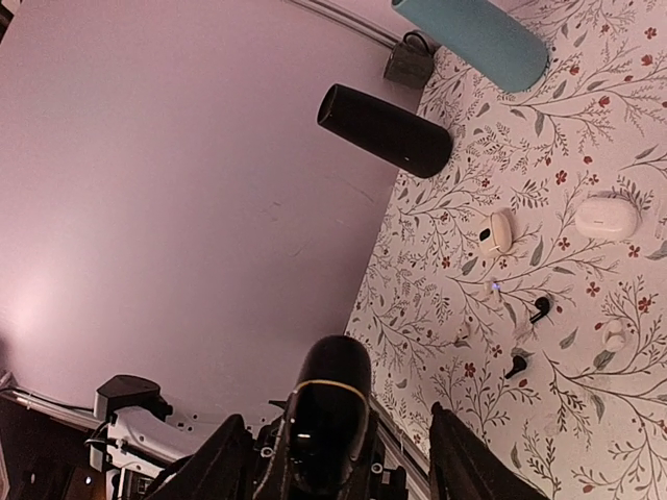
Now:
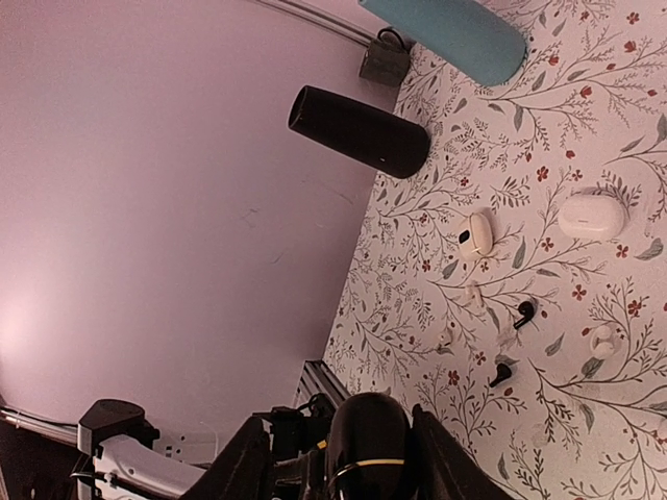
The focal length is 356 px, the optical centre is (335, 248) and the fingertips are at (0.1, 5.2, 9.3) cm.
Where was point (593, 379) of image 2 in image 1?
[604, 371]
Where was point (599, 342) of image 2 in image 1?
[611, 335]
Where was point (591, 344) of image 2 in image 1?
[603, 337]
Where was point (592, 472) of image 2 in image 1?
[601, 460]
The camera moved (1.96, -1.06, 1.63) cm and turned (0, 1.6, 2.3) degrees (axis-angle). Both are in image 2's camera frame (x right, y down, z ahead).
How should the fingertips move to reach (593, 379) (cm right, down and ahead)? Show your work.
Same point in image 1: (604, 371)
Lens distortion: too large to triangulate
Estimated depth ~ 22.7 cm
Right of the camera ~ 21.5 cm
Down from the camera ~ 10.9 cm
Offset = (right, down, depth) - fingertips = (21.5, 10.9, 22.7) - (0.1, 5.2, 9.3) = (21.4, 5.7, 13.4) cm
Between the fingers? no
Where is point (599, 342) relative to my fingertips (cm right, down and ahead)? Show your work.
Same point in image 1: (611, 335)
Lens distortion: too large to triangulate
Estimated depth ~ 22.7 cm
Right of the camera ~ 21.6 cm
Down from the camera ~ 7.7 cm
Offset = (right, down, depth) - fingertips = (21.6, 7.7, 22.7) - (0.1, 5.2, 9.3) = (21.5, 2.5, 13.4) cm
Between the fingers? no
